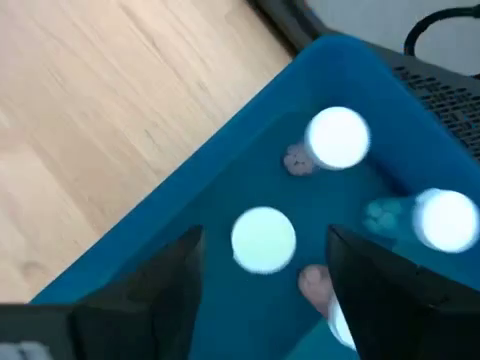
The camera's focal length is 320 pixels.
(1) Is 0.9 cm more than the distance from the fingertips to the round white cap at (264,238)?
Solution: No
